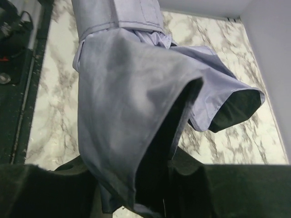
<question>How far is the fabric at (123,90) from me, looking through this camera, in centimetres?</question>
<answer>Roughly 6.9 centimetres</answer>
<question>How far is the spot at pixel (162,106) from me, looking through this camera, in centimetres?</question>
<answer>Roughly 6.6 centimetres</answer>
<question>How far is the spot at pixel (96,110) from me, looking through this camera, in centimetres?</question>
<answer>Roughly 7.4 centimetres</answer>
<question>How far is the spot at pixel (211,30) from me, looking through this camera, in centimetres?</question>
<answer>Roughly 66.6 centimetres</answer>
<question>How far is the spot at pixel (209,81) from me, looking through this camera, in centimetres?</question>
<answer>Roughly 9.7 centimetres</answer>
